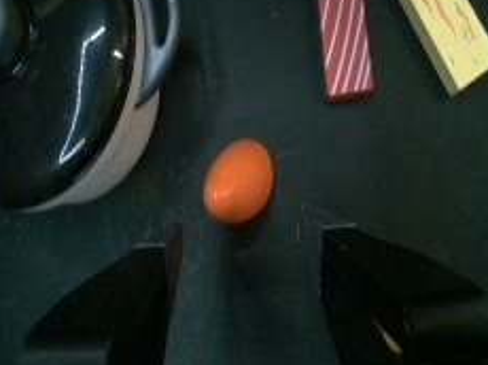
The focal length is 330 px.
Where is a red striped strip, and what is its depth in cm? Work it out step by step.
Location: (342, 7)
Endpoints: (319, 14), (363, 10)
Size in the image = √((363 − 319)² + (14 − 10)²) = 44 px
Real size ≈ 2.5 cm
Distance = focal length × real size ÷ size in the image = 330 × 2.5 ÷ 44 = 18.8 cm
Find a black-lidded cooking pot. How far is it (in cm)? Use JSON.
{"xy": [56, 62], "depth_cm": 14.4}
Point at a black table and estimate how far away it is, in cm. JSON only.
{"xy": [448, 177], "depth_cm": 18.7}
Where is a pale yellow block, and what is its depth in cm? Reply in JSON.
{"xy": [448, 1], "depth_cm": 18.4}
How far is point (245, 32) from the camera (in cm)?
20.6
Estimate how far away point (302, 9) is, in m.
0.20
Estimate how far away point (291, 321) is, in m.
0.19
